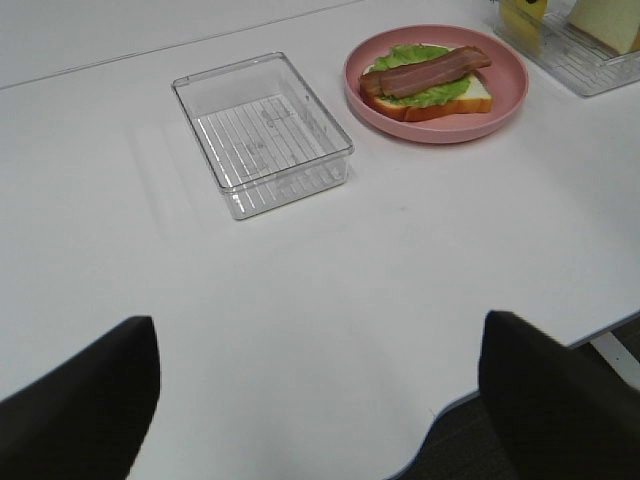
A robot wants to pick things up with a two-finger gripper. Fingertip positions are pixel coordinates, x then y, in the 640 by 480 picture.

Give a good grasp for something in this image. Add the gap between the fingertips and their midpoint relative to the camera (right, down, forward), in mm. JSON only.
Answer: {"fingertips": [[295, 124], [331, 109]], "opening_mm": 47, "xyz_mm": [-5, -112, 541]}

